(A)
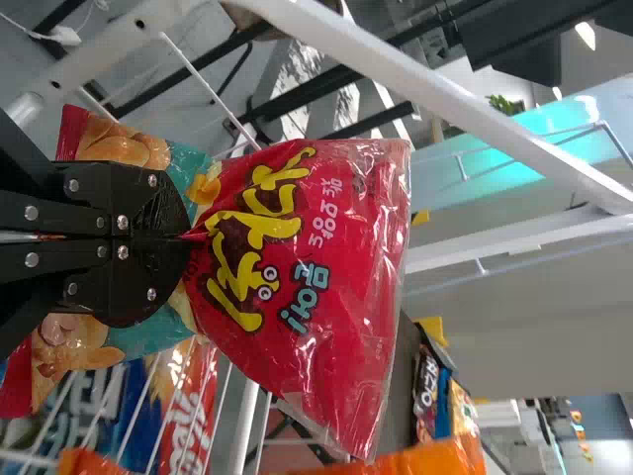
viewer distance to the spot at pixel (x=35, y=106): 0.234 m
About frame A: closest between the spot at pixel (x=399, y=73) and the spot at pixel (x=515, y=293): the spot at pixel (x=399, y=73)
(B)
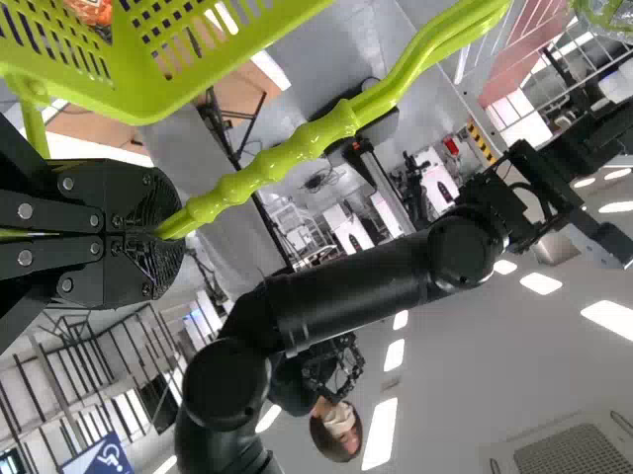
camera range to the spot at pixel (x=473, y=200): 0.427 m
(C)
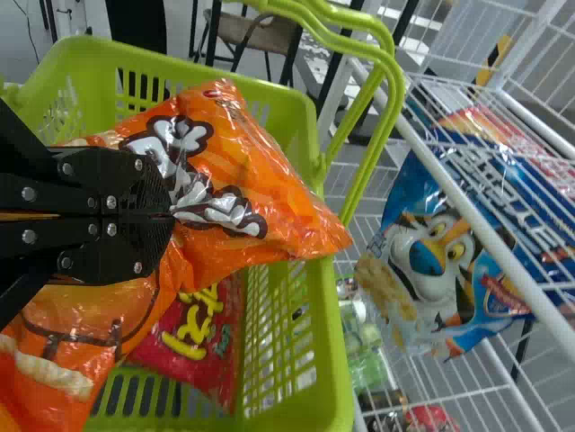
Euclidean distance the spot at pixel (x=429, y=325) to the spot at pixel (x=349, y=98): 2.449 m
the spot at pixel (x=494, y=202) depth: 0.410 m
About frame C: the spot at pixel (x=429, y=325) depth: 0.447 m
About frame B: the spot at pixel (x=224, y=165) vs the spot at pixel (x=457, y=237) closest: the spot at pixel (x=457, y=237)
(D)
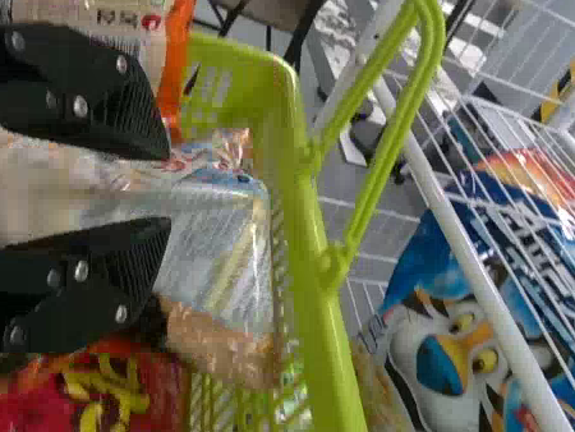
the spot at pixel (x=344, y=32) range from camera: 3.316 m
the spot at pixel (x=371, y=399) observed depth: 0.475 m
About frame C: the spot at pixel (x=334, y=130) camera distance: 2.285 m
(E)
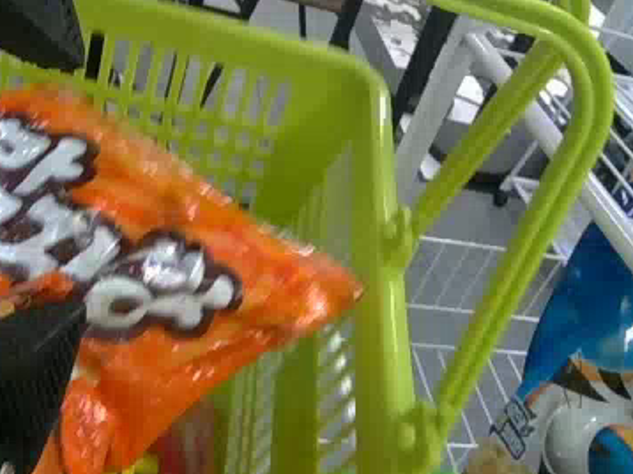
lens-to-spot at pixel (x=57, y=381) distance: 0.150 m
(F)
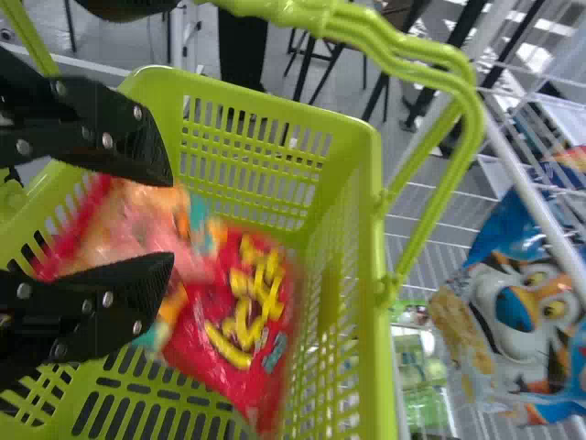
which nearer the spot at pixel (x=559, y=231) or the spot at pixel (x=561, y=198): the spot at pixel (x=559, y=231)
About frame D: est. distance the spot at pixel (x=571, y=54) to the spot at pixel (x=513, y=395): 1.950 m
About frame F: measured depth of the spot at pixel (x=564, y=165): 0.414 m
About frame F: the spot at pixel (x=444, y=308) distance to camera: 0.504 m
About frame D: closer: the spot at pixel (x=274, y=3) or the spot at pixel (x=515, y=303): the spot at pixel (x=515, y=303)
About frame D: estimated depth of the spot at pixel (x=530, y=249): 0.403 m
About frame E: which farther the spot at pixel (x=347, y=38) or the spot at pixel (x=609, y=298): the spot at pixel (x=347, y=38)
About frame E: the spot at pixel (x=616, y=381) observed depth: 0.424 m
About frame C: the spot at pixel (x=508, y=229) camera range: 0.391 m
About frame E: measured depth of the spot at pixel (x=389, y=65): 2.713 m
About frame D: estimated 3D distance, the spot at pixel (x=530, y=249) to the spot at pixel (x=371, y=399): 0.202 m
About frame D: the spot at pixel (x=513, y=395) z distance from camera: 0.370 m
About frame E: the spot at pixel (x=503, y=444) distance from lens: 0.487 m
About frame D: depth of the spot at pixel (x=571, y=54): 1.870 m
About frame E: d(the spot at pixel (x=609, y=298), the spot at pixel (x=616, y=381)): 0.053 m
